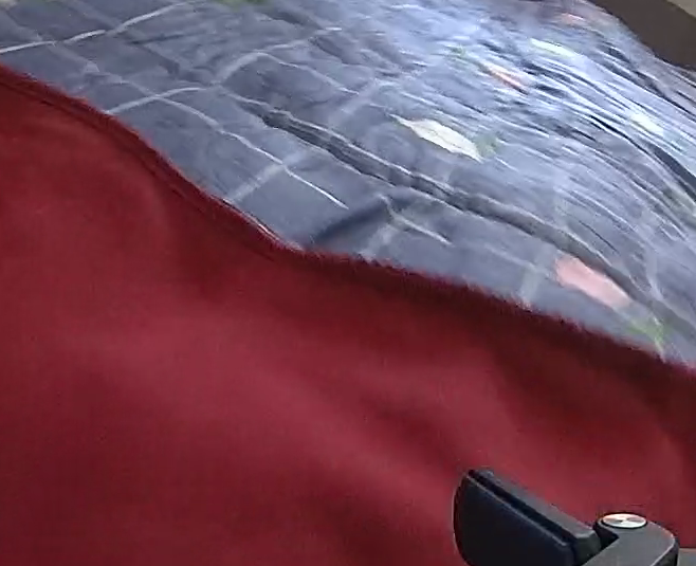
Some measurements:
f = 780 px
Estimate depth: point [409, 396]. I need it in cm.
About 22.5 cm.

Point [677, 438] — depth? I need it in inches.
About 9.8 in.

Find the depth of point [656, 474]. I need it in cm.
It's about 23.5 cm away.

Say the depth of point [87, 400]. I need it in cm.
The depth is 17.3 cm.

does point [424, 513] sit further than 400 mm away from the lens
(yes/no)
no

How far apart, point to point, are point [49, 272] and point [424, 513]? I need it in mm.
Just about 118 mm.

